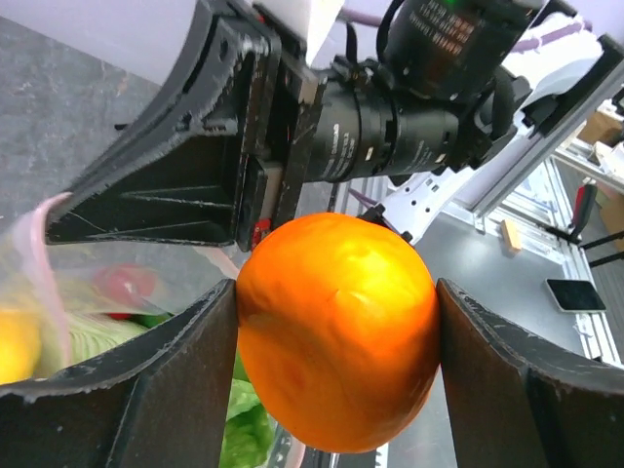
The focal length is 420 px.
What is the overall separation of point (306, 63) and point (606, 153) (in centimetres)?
136.3

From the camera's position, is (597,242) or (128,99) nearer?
(128,99)

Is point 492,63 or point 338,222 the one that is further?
point 492,63

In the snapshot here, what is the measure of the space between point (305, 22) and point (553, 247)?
0.90 meters

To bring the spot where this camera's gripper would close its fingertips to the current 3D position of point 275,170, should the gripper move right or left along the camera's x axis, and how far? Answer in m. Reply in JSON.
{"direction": "left", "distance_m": 0.025}

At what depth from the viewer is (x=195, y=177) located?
0.639 feet

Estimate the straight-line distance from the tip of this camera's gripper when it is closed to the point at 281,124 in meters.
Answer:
0.07

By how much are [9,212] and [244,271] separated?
19.49 inches

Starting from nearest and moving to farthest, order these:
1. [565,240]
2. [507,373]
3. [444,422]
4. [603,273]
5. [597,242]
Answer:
[507,373]
[444,422]
[565,240]
[597,242]
[603,273]

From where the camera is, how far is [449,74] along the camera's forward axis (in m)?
0.20

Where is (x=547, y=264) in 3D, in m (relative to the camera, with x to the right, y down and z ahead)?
(0.486, 0.063, 0.831)

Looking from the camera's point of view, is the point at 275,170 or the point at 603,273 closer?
the point at 275,170

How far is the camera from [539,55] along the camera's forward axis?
0.33 m

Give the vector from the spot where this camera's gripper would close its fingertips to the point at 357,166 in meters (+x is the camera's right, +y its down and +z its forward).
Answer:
(0.014, -0.054, 0.066)

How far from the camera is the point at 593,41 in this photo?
378mm

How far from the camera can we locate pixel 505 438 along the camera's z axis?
0.08 meters

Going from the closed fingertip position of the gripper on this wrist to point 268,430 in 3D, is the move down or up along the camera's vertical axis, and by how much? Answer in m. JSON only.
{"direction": "down", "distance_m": 0.103}

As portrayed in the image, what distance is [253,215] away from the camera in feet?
0.64

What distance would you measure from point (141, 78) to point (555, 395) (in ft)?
2.63

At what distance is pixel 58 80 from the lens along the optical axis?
66.3cm

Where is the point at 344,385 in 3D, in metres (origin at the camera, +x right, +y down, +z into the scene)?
(0.009, 0.043, 0.118)

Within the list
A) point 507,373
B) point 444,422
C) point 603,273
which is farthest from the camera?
point 603,273

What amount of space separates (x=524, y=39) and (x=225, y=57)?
0.916ft

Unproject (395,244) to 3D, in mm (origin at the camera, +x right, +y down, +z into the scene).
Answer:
(27, 3, 132)

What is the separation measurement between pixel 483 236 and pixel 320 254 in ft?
2.51

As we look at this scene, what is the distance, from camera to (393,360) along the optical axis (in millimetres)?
114

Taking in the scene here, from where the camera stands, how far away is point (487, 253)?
780 mm
